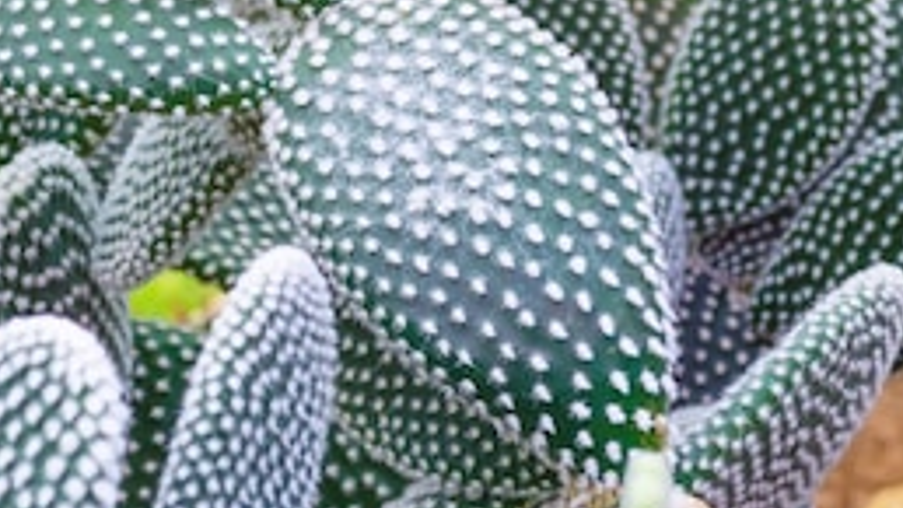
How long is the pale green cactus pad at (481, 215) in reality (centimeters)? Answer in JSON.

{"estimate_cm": 11.2}

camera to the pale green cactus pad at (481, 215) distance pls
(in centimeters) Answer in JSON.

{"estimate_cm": 80.4}

